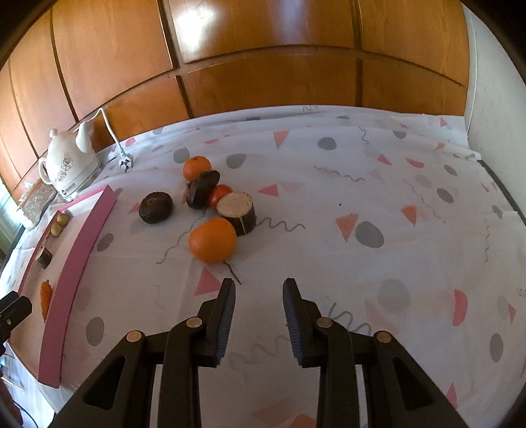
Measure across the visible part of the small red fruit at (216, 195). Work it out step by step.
True span ≈ 2.7 cm
Endpoints: (209, 203), (227, 185)
Span in the image = √((227 - 209)² + (203 - 185)²) = 25 px
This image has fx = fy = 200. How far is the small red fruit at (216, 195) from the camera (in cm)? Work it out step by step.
Depth = focal length × true span / span in the image = 200 × 2.7 / 25 = 21.6 cm
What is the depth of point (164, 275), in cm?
16.8
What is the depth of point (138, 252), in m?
0.190
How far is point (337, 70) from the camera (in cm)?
30.2
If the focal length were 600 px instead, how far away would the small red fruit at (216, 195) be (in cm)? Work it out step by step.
Depth = focal length × true span / span in the image = 600 × 2.7 / 25 = 64.8 cm
